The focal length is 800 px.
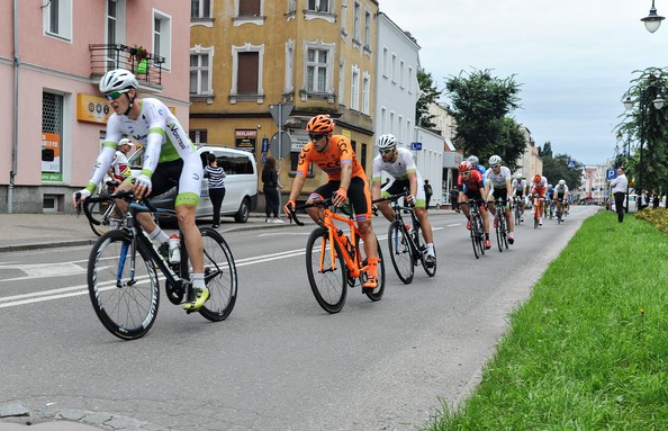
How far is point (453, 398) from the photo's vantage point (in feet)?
15.5

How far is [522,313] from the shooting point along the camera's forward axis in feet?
23.2

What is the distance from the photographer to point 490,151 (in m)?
69.7

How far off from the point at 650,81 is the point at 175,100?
85.2ft

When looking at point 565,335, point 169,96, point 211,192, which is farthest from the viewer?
point 169,96

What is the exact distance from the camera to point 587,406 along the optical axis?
12.7 ft

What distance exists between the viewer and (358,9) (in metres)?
43.9

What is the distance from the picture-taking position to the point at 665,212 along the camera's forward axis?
79.9 ft

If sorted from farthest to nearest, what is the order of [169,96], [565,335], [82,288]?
1. [169,96]
2. [82,288]
3. [565,335]

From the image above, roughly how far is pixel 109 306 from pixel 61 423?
6.69ft

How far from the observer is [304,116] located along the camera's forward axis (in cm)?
3810

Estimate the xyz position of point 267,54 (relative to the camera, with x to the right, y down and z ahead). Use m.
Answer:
(-3.28, -7.86, 38.97)

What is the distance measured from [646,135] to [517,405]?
4272 cm

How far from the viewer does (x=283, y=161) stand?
37.0 metres

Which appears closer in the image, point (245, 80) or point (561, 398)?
point (561, 398)

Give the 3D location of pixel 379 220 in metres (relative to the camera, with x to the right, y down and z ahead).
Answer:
(1.68, 0.17, 29.68)

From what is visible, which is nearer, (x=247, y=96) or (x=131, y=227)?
(x=131, y=227)

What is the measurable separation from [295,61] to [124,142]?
23015mm

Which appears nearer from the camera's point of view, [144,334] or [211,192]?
[144,334]

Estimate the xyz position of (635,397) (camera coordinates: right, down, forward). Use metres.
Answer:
(1.54, 0.93, 4.13)

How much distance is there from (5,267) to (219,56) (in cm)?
3071

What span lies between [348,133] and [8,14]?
2261cm

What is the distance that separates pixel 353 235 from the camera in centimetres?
817
